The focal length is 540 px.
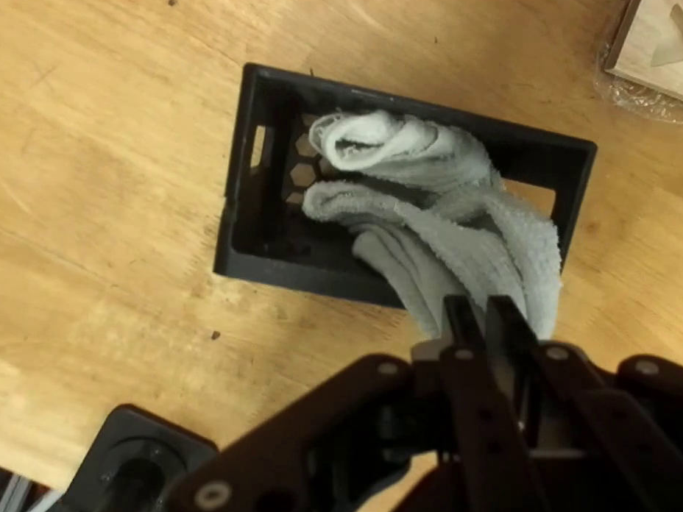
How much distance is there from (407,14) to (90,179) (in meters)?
0.209

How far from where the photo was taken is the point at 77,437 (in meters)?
0.369

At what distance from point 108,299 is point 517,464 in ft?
1.038

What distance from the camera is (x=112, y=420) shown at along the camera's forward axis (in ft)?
1.176

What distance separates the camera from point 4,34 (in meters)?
0.312

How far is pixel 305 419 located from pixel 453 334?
0.180 feet

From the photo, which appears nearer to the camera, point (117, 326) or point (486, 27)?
point (486, 27)

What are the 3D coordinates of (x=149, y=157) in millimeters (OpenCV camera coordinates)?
(-112, -58, 328)

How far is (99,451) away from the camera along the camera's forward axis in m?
0.361

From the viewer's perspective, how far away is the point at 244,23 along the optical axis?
1.022 ft

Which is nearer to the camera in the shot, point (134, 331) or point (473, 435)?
point (473, 435)

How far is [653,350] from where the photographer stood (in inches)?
14.21

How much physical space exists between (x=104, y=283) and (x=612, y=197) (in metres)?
0.325

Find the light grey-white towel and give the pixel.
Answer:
(455,248)

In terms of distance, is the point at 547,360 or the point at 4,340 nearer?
the point at 547,360

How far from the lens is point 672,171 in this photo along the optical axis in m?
0.333

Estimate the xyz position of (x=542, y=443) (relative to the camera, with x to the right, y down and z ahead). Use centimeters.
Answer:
(4.6, 4.3, 12.1)

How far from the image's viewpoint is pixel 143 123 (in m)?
0.324
